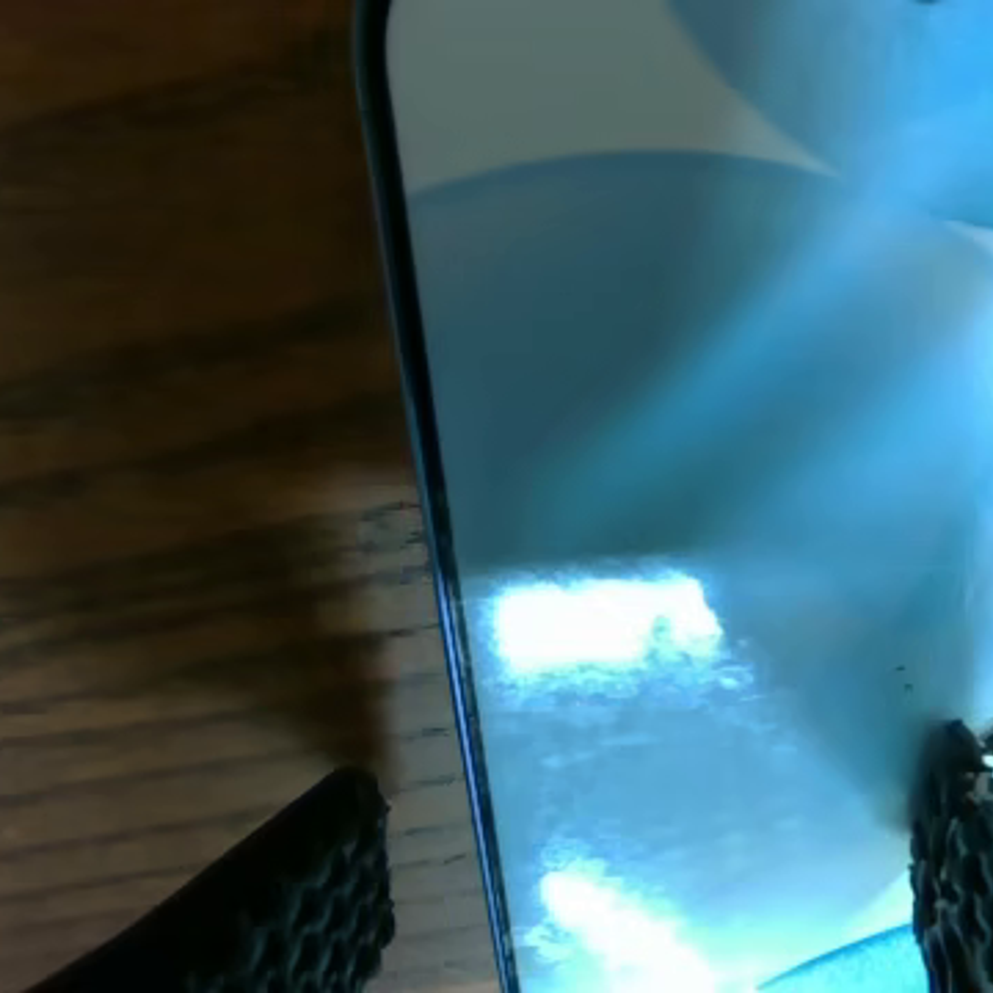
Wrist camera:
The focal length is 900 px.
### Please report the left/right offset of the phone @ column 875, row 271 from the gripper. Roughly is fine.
Something like 0.02 meters right.

